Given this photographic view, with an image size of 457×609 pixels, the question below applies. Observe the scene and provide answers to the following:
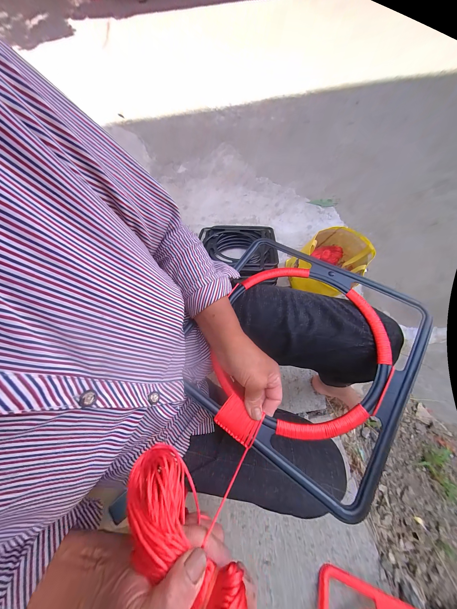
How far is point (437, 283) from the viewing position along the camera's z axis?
84.9cm

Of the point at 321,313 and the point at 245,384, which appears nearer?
the point at 245,384

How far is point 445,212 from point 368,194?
394 mm

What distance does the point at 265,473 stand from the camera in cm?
29.9

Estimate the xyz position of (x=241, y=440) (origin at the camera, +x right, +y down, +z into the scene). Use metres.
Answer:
(0.017, 0.184, 0.260)

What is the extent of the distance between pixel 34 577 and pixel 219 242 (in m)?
0.998

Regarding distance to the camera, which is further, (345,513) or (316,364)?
(316,364)

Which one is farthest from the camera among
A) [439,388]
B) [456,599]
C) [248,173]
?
[248,173]

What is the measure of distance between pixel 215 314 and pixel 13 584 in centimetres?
32.4

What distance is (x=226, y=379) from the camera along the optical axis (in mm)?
295

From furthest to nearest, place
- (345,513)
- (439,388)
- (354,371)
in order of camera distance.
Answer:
(439,388), (354,371), (345,513)

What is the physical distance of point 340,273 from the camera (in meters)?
0.347

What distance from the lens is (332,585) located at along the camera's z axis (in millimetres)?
516

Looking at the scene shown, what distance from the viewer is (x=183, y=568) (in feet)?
0.497

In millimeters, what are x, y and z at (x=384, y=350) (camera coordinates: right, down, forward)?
(228, 67, 283)

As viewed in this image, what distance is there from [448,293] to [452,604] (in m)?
0.968

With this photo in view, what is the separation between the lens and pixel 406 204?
40.27 inches

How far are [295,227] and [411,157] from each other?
2.576ft

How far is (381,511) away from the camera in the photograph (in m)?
0.566

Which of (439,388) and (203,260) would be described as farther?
(439,388)

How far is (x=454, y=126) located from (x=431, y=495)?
158.3cm

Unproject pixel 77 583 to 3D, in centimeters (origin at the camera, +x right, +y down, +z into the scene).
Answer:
(-14.2, 26.3, 18.1)

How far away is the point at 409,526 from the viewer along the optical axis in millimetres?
543
